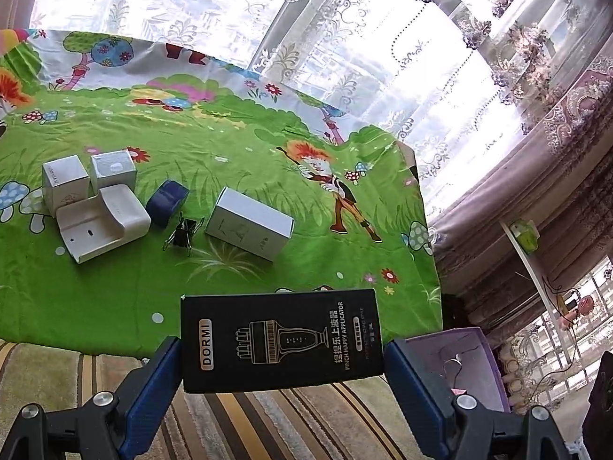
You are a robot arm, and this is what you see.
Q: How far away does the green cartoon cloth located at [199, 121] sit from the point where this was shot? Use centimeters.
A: 44.3
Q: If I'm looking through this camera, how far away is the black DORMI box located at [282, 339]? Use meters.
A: 0.108
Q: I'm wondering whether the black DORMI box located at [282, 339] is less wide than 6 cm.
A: Yes
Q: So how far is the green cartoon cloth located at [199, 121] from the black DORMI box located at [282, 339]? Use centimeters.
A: 45.5
